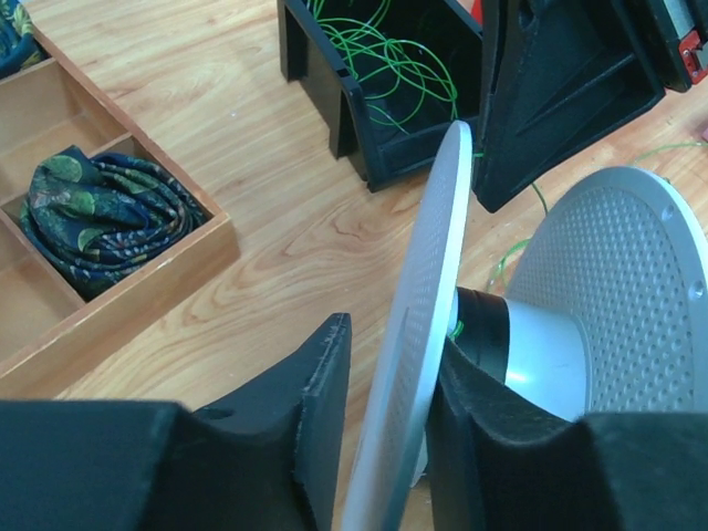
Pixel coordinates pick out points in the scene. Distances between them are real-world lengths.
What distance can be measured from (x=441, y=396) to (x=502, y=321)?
0.291ft

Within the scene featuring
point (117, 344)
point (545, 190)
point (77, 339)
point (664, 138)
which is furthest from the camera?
point (664, 138)

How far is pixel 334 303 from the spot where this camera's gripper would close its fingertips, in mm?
166

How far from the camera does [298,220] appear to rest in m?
0.341

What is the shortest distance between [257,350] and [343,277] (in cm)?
7.3

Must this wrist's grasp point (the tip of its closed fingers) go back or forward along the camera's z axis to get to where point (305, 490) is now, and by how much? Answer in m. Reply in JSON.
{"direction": "back", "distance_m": 0.080}

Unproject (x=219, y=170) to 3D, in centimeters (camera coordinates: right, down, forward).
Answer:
(-9.7, -6.9, 35.5)

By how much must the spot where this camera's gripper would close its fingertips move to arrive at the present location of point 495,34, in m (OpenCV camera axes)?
(0.044, -0.108, 0.030)

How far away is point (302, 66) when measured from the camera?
38.9 centimetres

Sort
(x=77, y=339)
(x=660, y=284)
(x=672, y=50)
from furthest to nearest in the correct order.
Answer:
(x=77, y=339) → (x=672, y=50) → (x=660, y=284)

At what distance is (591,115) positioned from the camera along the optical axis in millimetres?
189

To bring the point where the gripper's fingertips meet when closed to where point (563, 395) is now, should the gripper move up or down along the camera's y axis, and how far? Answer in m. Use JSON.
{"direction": "down", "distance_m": 0.024}

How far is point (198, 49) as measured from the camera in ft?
1.358

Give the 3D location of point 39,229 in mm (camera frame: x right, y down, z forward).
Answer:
(-167, -19, 265)

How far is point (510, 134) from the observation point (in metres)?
0.187

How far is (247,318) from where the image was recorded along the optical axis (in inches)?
11.97

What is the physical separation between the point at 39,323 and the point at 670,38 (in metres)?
0.339

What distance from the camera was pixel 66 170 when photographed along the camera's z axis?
0.261m

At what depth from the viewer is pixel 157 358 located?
0.945 feet

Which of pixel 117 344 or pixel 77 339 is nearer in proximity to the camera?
pixel 77 339

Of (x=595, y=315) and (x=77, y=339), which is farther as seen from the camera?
(x=77, y=339)

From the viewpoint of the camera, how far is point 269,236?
0.333m

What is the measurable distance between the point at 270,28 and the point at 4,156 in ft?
0.768

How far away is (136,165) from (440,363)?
0.850 ft

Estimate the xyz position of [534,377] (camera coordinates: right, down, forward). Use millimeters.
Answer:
(62, 38, 158)

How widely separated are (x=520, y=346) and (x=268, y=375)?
101 mm

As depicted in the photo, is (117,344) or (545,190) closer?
(117,344)
